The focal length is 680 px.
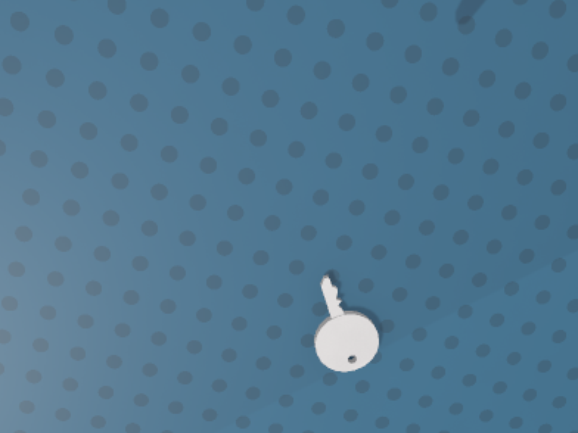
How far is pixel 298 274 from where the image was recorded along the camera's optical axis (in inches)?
11.19

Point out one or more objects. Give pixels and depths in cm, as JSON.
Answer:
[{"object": "key", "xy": [344, 335], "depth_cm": 29.1}]

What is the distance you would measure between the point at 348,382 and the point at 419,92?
129 millimetres

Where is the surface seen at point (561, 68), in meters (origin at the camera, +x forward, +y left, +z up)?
(0.272, -0.105, 0.057)

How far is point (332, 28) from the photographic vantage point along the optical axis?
0.845 ft

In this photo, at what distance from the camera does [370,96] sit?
0.874ft

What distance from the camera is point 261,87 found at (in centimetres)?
26.0

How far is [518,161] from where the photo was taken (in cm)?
28.1

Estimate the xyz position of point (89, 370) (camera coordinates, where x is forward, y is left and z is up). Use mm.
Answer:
(286, 86, -66)

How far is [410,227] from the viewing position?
11.18 inches

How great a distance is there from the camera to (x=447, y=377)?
1.008 feet

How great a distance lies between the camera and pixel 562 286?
11.82 inches
